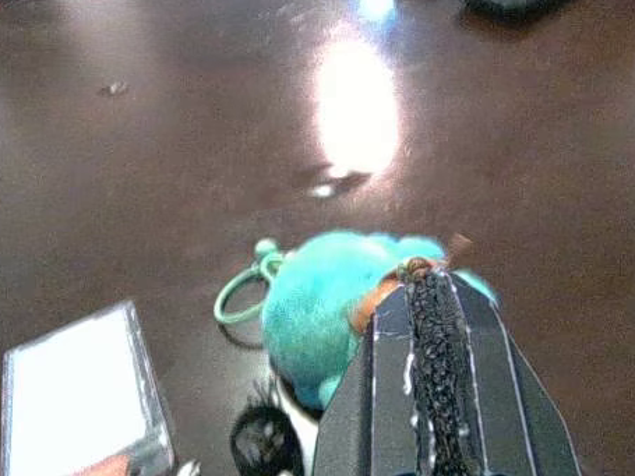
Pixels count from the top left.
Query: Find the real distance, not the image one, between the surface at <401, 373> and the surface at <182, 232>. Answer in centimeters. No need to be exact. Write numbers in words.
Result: twenty-six centimetres
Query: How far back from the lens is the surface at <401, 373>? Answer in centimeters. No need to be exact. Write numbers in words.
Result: eight centimetres
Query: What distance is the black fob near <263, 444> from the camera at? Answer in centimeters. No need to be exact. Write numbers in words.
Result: twenty-one centimetres
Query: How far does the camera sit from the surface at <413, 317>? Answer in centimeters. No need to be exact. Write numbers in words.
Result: nine centimetres
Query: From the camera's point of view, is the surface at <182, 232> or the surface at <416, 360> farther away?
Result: the surface at <182, 232>
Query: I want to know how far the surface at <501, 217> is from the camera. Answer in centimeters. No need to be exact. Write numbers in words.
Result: thirty-one centimetres
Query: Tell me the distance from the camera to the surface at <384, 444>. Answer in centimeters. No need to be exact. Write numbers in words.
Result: seven centimetres
